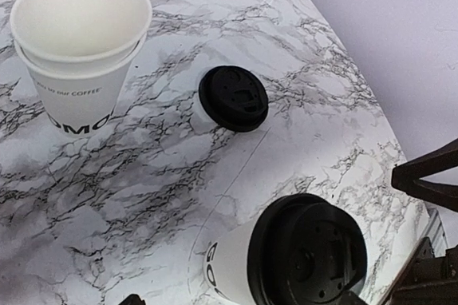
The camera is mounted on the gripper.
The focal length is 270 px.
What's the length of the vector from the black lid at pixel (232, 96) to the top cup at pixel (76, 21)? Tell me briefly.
roughly 7.1 inches
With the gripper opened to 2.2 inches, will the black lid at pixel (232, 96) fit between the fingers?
no
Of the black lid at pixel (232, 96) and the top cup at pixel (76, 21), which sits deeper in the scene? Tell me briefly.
That would be the black lid.
